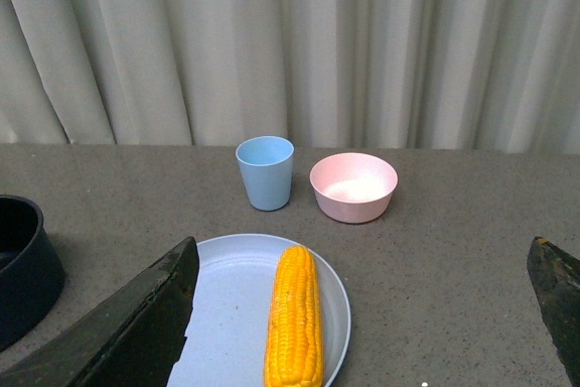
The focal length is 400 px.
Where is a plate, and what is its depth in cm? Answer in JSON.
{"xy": [223, 356], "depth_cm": 36.6}
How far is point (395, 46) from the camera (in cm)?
63.1
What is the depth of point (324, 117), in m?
0.691
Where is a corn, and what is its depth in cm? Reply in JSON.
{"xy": [294, 358], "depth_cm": 31.2}
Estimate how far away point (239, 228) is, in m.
0.523
